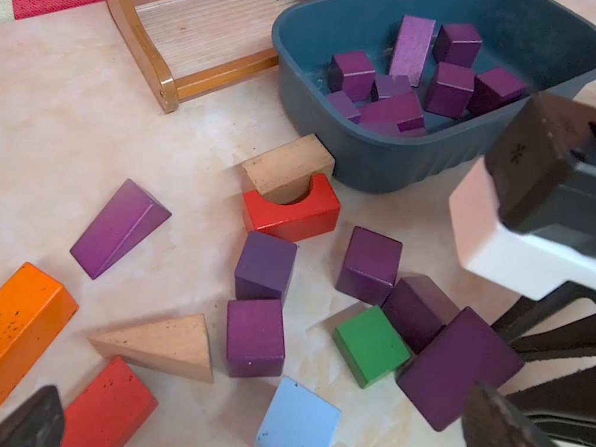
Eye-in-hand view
Estimate depth: the storage bin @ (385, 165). I need it in centimetres. Format: JSON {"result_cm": 25.5}
Compared with the jaws, is the wedge on the left or the right? Format: JSON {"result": "left"}
Based on this wrist cam shot, is the storage bin left of where the TCP is now? Format: JSON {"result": false}
With 9.1 centimetres more along my pointing direction, would I still be short of the wedge? Format: JSON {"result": true}
